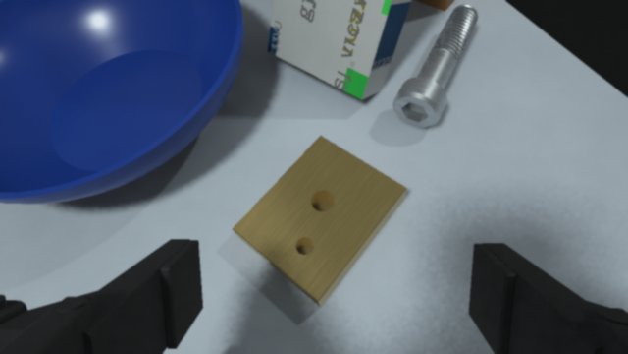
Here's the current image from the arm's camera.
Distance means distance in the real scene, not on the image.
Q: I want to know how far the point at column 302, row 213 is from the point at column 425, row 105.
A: 8.0 cm
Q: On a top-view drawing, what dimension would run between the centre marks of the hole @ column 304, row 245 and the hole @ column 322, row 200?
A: 2.3 cm
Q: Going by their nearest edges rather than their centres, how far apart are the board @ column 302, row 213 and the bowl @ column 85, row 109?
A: 4.2 cm
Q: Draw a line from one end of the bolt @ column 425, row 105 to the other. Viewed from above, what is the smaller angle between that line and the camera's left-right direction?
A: 61 degrees
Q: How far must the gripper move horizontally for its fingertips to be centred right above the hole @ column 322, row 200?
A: 4.7 cm
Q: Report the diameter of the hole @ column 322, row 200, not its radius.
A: 1.1 cm
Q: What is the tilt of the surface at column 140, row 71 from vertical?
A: 90 degrees
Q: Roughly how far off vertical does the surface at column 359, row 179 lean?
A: 90 degrees
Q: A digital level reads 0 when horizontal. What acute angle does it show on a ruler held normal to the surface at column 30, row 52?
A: 43 degrees
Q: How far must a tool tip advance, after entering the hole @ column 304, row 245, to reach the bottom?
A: 0.9 cm
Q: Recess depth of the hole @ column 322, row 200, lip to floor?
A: 1.1 cm
